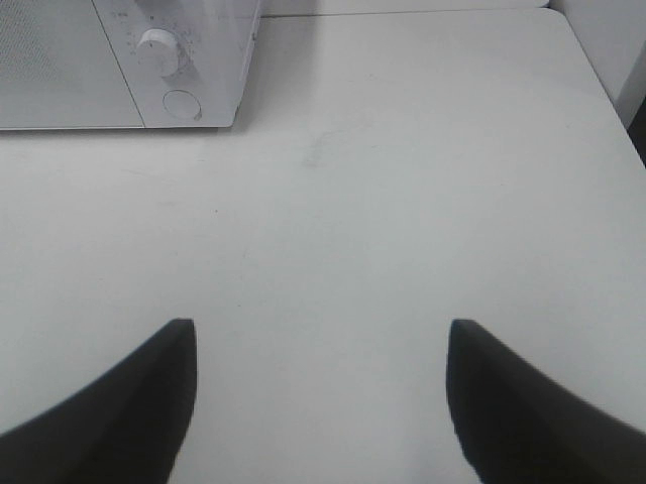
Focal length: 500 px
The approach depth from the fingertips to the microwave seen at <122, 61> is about 38.9 centimeters.
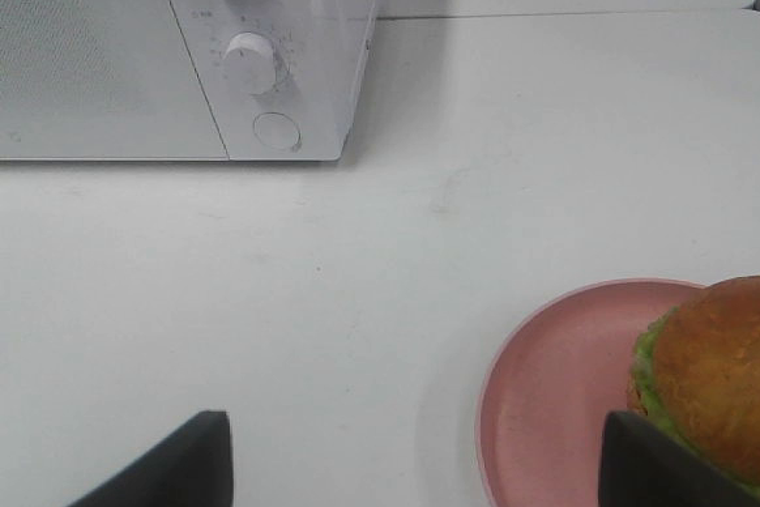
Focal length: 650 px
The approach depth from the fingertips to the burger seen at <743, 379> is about 13.7 centimeters.
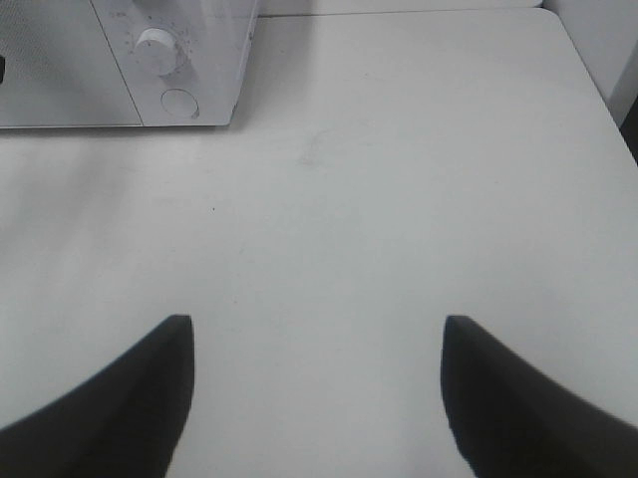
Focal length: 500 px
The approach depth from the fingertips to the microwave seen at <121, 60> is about 38.9 centimeters.
